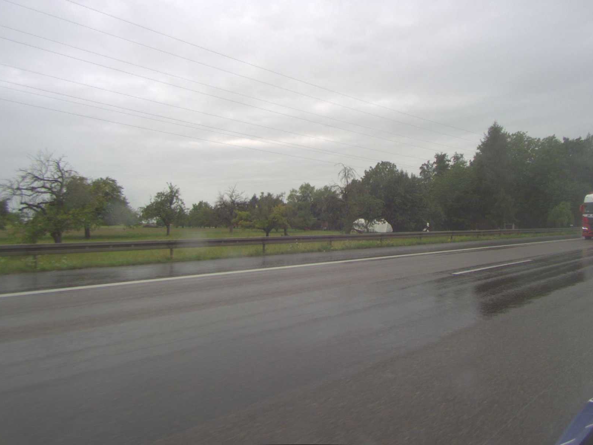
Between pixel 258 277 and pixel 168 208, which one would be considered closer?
pixel 258 277

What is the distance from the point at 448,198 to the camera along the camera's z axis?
5715 centimetres

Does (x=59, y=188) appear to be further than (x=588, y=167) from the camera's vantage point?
No

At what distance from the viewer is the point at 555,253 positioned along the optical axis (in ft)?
53.2

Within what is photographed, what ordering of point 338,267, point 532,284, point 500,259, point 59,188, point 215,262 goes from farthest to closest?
1. point 59,188
2. point 500,259
3. point 215,262
4. point 338,267
5. point 532,284

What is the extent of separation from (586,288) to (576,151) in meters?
72.7

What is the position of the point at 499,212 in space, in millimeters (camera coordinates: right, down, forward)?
(28801, -1366, 51576)

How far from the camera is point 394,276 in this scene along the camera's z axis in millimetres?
9494

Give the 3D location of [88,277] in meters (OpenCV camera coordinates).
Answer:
(-6.47, 1.65, 11.62)

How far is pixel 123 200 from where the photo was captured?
155ft

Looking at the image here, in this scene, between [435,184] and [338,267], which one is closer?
[338,267]

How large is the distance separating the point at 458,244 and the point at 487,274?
12.3 metres

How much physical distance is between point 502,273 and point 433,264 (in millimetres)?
2158

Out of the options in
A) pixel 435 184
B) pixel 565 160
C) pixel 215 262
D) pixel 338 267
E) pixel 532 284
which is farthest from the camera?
pixel 565 160

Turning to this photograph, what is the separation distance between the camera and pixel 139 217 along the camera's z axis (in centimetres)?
4876

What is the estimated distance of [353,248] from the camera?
61.4 feet

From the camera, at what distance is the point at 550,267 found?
11.1 meters

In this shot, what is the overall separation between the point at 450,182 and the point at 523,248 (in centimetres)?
3783

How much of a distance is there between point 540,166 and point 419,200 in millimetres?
27528

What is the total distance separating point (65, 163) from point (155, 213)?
2337 centimetres

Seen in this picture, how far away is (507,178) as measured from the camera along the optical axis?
51019mm

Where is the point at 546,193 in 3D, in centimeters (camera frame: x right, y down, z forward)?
(3993, -443, 5769)

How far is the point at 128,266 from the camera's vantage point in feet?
38.7
